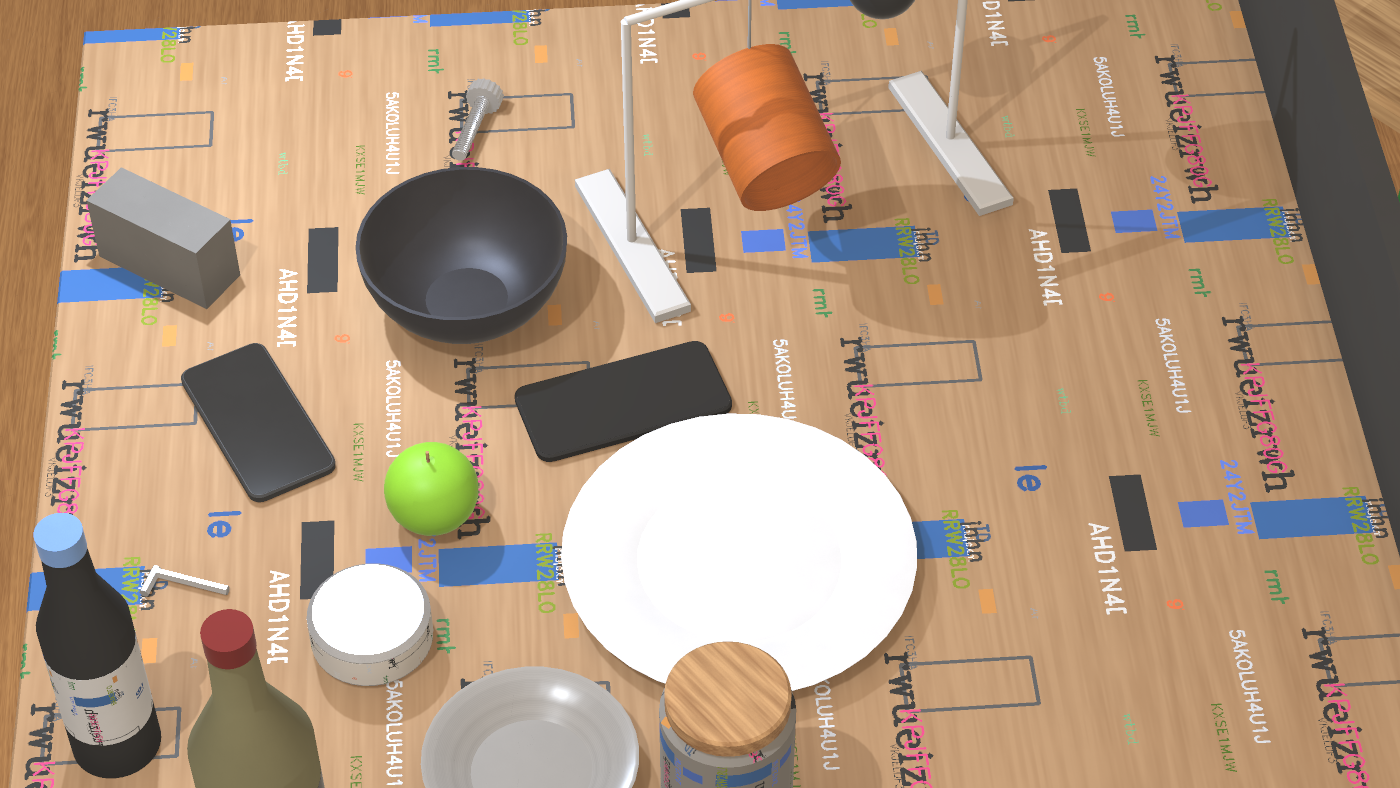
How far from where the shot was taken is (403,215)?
2.194 metres

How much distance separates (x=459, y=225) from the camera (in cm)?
221.4

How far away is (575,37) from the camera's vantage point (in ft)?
7.828

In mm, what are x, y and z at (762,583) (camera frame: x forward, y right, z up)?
(2012, 44, -134)

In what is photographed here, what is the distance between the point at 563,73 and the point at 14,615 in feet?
2.919

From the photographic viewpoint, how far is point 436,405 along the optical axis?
212.4cm

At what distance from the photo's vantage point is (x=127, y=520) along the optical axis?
2.054 m

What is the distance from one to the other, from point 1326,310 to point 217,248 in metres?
0.847

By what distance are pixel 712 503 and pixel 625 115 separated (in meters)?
0.297

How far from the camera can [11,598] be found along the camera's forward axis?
9.361 feet

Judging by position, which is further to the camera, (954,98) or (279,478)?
(954,98)

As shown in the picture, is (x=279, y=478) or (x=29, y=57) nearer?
(x=279, y=478)

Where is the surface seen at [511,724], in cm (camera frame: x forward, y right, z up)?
(193.5, -12.8, -22.4)

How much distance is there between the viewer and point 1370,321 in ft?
6.800

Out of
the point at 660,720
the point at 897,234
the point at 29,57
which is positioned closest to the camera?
the point at 660,720

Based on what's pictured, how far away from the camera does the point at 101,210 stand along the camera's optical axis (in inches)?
85.57

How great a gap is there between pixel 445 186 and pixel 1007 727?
61.8cm
